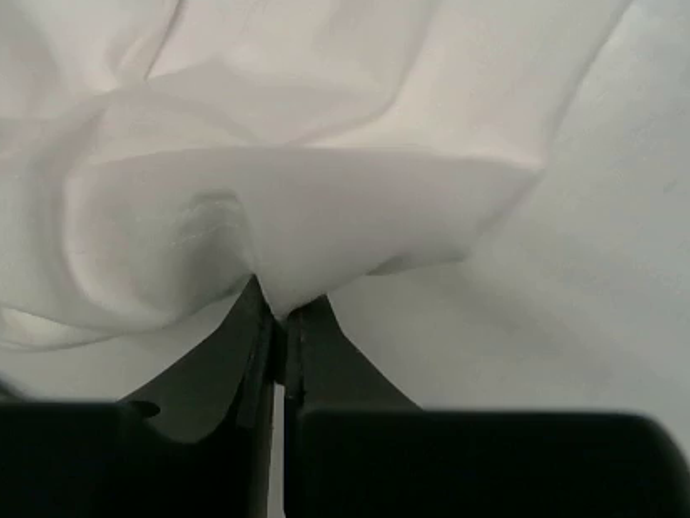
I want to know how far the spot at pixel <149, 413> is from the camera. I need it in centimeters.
Maybe 7.2 cm.
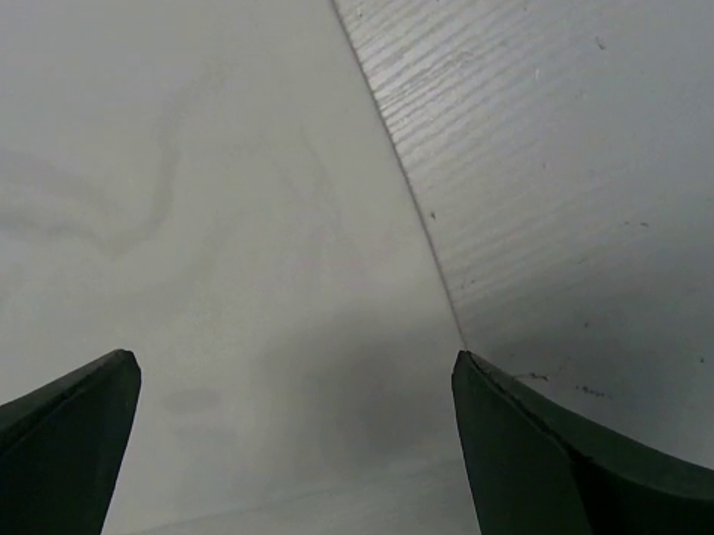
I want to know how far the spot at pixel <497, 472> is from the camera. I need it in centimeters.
Maybe 11.5 cm.
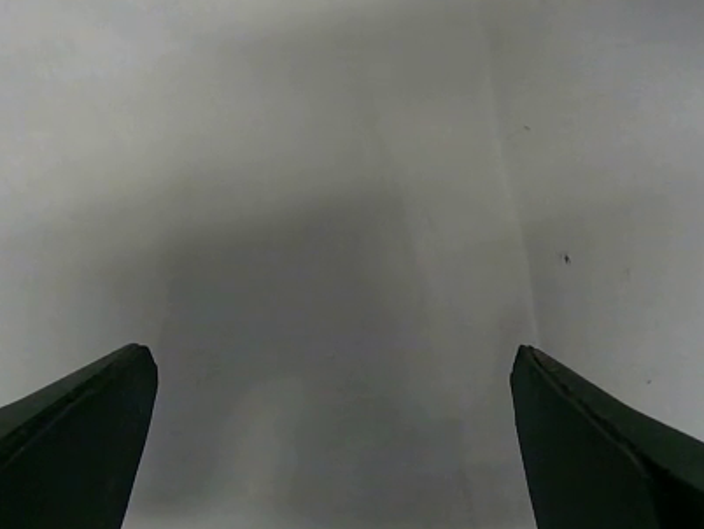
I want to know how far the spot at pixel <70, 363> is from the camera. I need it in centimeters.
Maybe 15.6 cm.
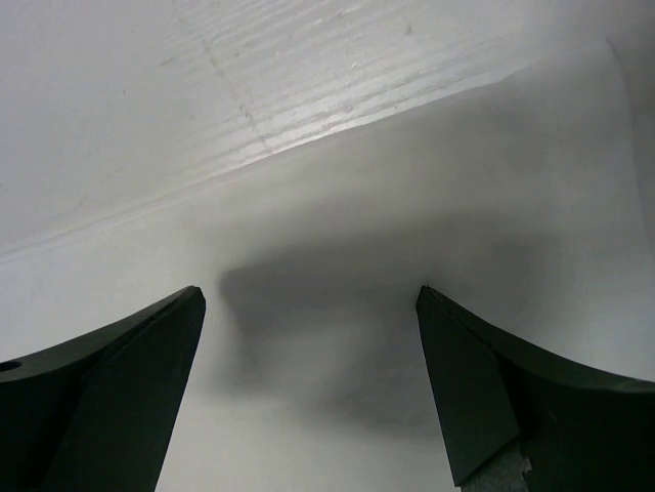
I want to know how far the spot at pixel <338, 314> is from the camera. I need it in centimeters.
Maybe 15.6 cm.
